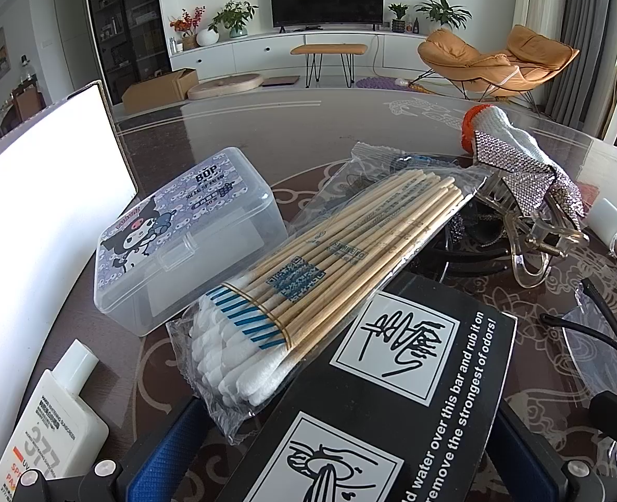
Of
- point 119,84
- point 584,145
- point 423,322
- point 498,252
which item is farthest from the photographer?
point 119,84

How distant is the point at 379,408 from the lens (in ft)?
0.265

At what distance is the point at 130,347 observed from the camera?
0.486 feet

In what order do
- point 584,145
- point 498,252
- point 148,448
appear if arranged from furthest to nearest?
point 584,145
point 498,252
point 148,448

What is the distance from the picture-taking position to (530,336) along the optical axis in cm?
13.1

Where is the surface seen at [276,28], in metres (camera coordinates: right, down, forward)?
(-0.323, -1.930, 2.296)

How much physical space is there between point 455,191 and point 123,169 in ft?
0.870

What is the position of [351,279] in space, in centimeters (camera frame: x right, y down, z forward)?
(1.4, 0.9, 10.9)

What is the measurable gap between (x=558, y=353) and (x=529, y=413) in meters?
0.041

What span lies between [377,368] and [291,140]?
256 millimetres

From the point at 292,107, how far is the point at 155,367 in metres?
0.338

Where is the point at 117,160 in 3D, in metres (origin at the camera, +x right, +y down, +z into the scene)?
(-0.169, -0.086, 0.244)

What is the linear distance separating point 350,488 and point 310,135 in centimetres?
29.6

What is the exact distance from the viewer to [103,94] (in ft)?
0.694

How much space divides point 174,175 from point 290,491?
0.277 metres

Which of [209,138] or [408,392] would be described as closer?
[408,392]

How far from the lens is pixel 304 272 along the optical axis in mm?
114

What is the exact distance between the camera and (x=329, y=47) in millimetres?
1981

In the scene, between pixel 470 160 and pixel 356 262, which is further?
pixel 470 160

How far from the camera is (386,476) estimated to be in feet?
0.217

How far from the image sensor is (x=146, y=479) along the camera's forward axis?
0.063 metres

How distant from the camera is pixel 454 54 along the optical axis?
1.509m

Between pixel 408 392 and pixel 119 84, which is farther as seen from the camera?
pixel 119 84
